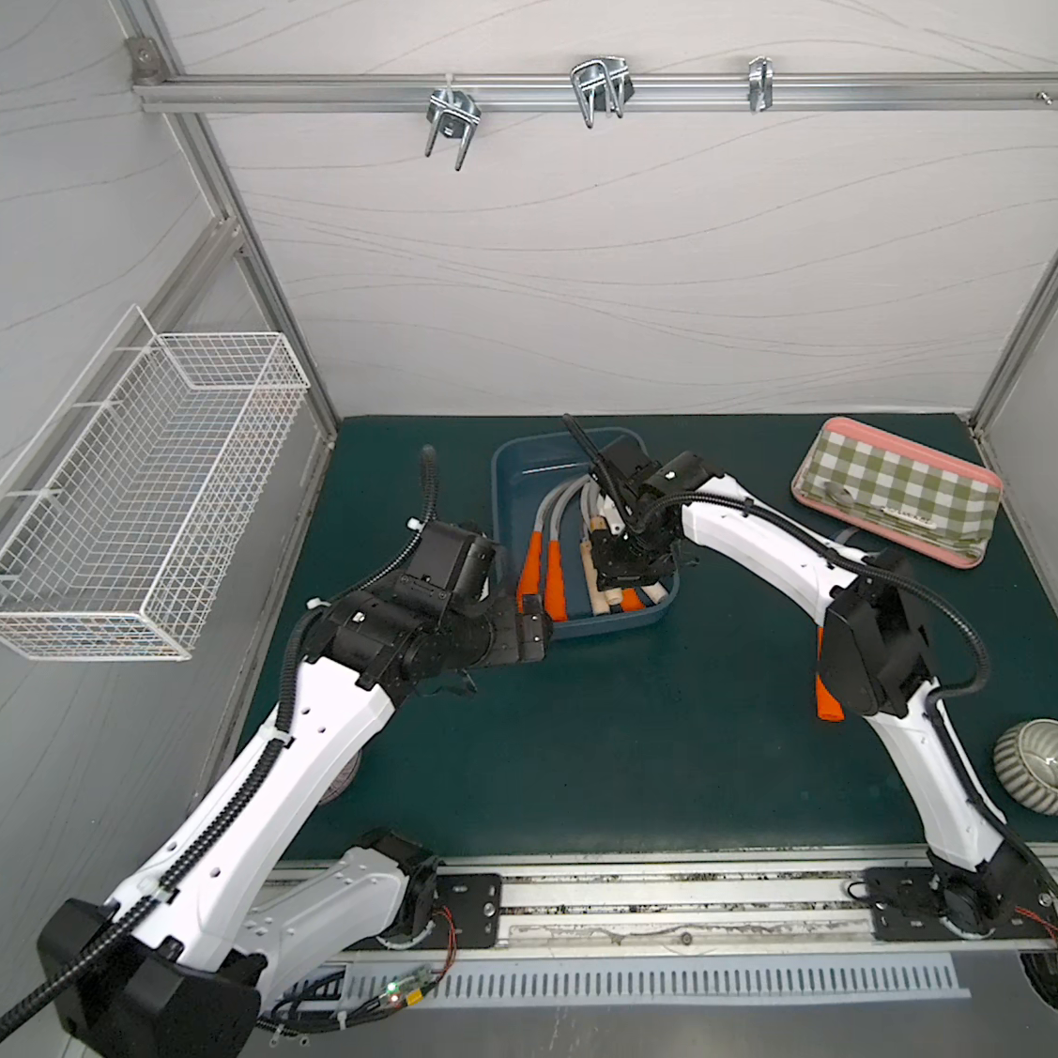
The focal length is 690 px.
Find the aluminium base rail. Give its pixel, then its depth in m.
(905, 900), 0.749 m
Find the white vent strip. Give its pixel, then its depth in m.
(532, 983), 0.711 m
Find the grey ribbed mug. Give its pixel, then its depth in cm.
(1050, 764), 84.9 cm
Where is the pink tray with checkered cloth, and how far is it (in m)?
(902, 490), 1.135 m
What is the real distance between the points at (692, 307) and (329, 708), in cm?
83.9
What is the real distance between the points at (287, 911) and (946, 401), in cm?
121.4
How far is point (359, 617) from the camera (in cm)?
51.0
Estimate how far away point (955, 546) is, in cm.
106.2
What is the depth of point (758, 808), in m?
0.83
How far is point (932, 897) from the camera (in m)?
0.76
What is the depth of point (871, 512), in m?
1.10
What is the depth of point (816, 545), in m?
0.61
